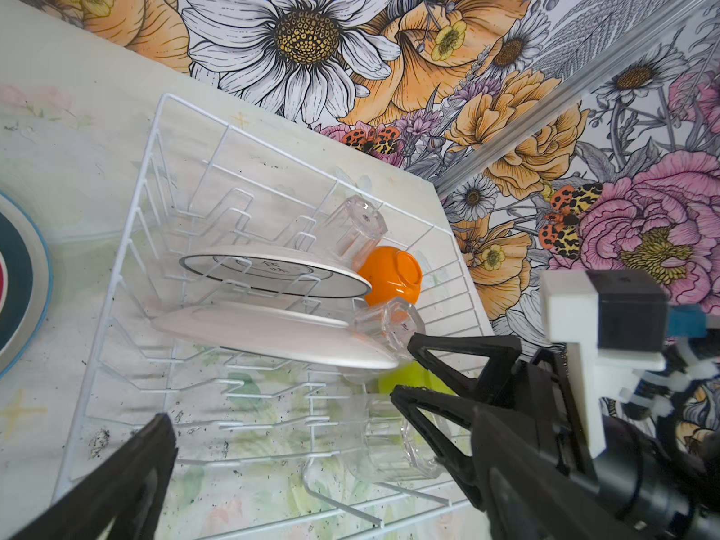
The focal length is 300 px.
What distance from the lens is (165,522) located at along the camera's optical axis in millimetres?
230

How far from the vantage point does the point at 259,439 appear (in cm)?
30.2

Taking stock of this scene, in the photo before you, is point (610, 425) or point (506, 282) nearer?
point (610, 425)

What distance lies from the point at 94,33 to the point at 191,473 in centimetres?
53.0

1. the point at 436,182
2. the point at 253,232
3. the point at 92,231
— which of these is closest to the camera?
the point at 92,231

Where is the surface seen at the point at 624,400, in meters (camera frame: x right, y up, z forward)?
(0.145, -0.067, 0.191)

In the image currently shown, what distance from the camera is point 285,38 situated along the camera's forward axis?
0.454 m

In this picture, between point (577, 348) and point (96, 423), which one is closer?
point (577, 348)

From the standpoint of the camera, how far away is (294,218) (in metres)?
0.462

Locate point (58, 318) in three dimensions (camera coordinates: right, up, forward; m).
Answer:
(-0.253, -0.038, 0.226)

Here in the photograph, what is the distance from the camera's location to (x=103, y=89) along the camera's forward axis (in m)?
0.331

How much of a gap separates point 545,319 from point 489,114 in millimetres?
714

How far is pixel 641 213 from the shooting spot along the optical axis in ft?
2.141

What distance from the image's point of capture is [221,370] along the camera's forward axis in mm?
302

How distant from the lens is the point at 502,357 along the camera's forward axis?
9.45 inches

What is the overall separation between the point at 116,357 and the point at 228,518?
6.48 inches

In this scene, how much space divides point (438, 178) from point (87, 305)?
866 millimetres

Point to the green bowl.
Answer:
[413, 379]
